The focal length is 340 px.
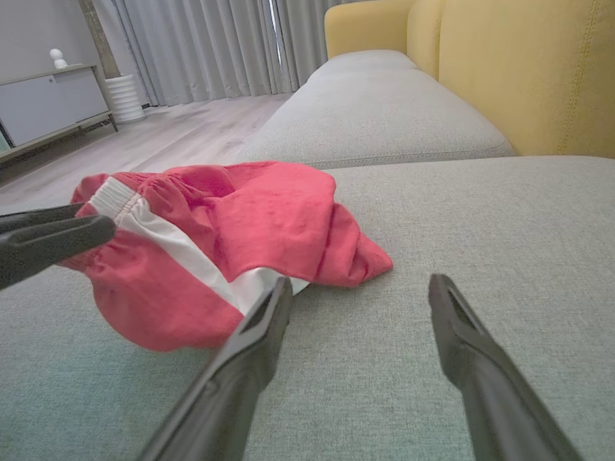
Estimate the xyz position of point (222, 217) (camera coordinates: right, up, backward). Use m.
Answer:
(-0.054, 0.008, -0.231)

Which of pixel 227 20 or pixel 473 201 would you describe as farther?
pixel 227 20

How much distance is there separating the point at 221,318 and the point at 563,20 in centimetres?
64.4

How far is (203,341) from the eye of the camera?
17.5cm

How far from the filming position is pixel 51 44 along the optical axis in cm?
286.0

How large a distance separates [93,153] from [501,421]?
2853 millimetres

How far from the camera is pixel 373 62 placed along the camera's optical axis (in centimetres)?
171.2

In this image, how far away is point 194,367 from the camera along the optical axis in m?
0.200

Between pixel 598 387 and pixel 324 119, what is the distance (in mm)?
691

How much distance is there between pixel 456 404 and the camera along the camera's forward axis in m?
0.153

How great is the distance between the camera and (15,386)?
215 mm

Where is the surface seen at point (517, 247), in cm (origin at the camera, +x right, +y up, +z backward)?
(16.1, -1.2, -24.0)

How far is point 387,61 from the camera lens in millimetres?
1732

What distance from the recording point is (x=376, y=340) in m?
0.192

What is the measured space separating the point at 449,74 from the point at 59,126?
8.093 feet

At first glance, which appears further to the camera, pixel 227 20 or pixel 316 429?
pixel 227 20

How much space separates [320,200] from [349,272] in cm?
5.3

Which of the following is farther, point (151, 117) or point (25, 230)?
point (151, 117)

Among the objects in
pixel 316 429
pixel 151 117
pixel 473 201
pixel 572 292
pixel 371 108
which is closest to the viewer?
pixel 316 429

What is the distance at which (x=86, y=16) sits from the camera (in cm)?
302.7

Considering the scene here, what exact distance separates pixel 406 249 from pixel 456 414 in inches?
5.17

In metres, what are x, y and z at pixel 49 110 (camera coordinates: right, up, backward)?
(-1.631, 0.756, -2.399)

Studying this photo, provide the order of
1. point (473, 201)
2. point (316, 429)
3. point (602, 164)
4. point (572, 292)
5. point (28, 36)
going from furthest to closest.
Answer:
point (28, 36)
point (602, 164)
point (473, 201)
point (572, 292)
point (316, 429)
